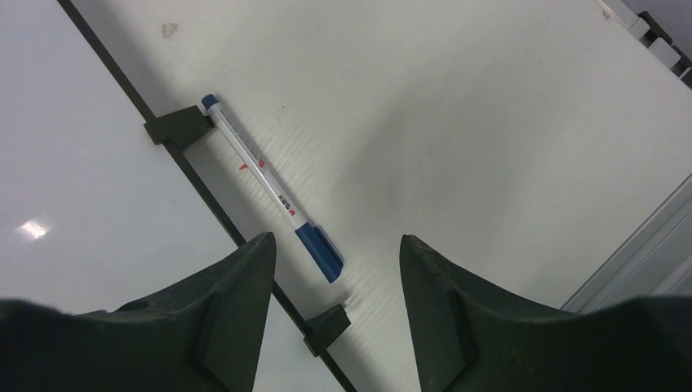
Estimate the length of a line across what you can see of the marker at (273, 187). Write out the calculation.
Physical size ≈ 14.3 cm
Opposite edges: (205, 97), (339, 274)
Size in the image = √((339 - 205)² + (274 - 97)²) = 222 px
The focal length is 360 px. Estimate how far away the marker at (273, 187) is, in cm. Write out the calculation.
Depth = focal length × physical size / size in the image = 360 × 14.3 / 222 = 23.2 cm
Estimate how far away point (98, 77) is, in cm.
22.6
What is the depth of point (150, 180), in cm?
23.5
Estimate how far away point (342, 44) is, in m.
0.22
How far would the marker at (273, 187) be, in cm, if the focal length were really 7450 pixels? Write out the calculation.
Depth = focal length × physical size / size in the image = 7450 × 14.3 / 222 = 479.9 cm
